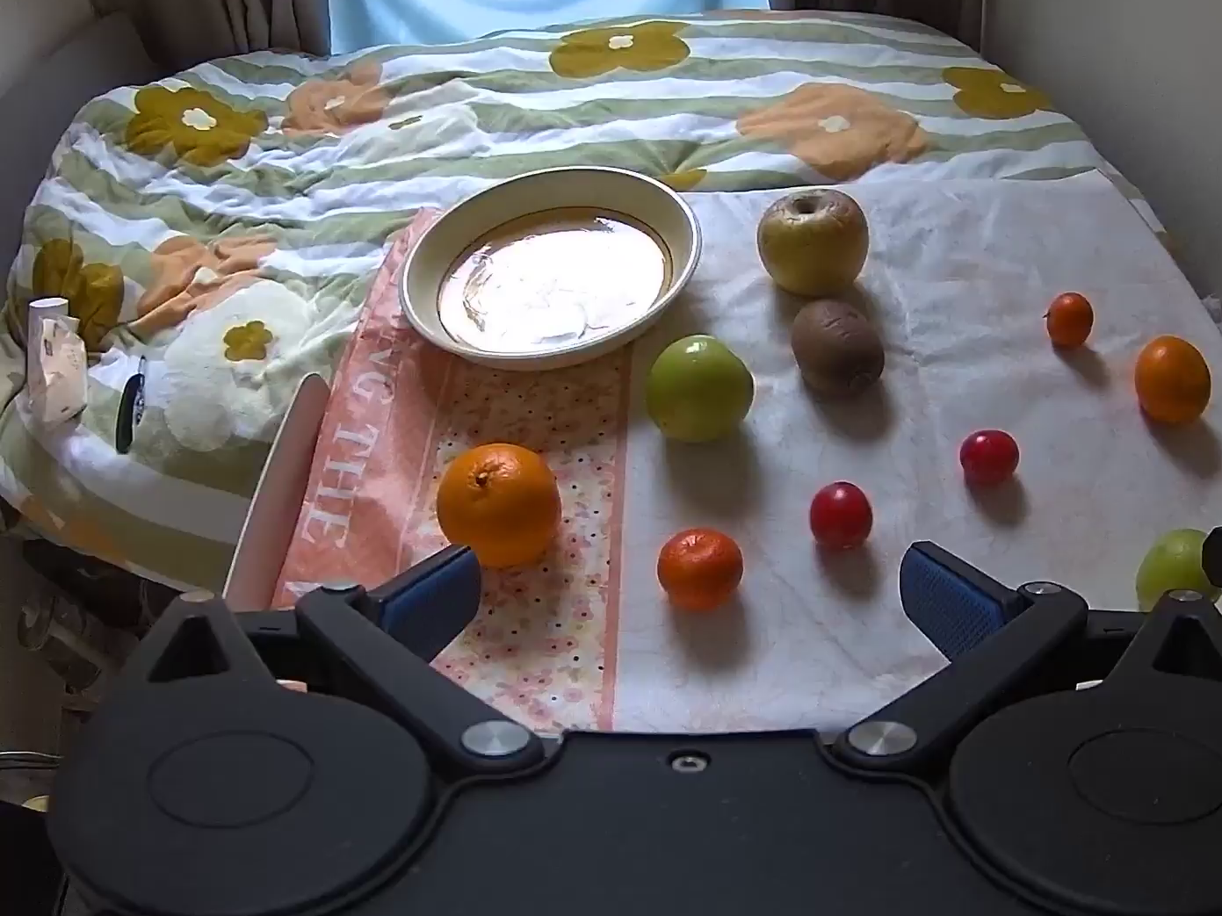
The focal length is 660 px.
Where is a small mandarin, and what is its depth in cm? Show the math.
Position in the image: (700, 569)
Opposite edges: (656, 570), (742, 570)
Size in the image = 742 - 656 = 86 px
Physical size ≈ 3.9 cm
Depth = focal length · physical size / size in the image = 660 · 3.9 / 86 = 29.9 cm
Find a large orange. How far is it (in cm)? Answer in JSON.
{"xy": [499, 503], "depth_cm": 28.9}
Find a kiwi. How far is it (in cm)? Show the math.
Position in the image: (838, 347)
Opposite edges: (821, 299), (854, 398)
Size in the image = √((854 - 821)² + (398 - 299)²) = 104 px
Physical size ≈ 6.2 cm
Depth = focal length · physical size / size in the image = 660 · 6.2 / 104 = 39.3 cm
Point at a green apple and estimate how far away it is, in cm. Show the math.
Position in the image: (700, 386)
Opposite edges: (658, 353), (735, 430)
Size in the image = √((735 - 658)² + (430 - 353)²) = 109 px
Physical size ≈ 5.7 cm
Depth = focal length · physical size / size in the image = 660 · 5.7 / 109 = 34.5 cm
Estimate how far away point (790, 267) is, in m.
0.40
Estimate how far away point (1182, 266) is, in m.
0.90
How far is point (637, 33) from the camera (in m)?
1.15
